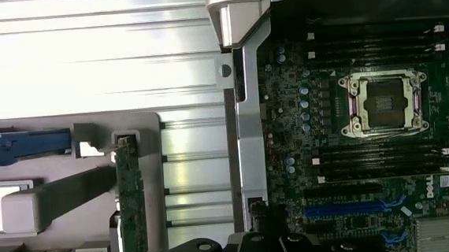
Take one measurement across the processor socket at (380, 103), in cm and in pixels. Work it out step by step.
Actual size ≈ 8.4 cm
Edges: (348, 105), (420, 101)
Size in pixels = √((420 - 348)² + (105 - 101)²) = 72 px
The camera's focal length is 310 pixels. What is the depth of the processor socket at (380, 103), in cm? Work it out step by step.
Depth = focal length × actual size / size in pixels = 310 × 8.4 / 72 = 36.2 cm
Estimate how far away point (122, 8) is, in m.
0.362
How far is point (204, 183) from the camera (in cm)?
37.0
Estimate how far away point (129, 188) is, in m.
0.310
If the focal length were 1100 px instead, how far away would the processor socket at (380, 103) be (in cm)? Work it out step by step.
Depth = focal length × actual size / size in pixels = 1100 × 8.4 / 72 = 128.3 cm
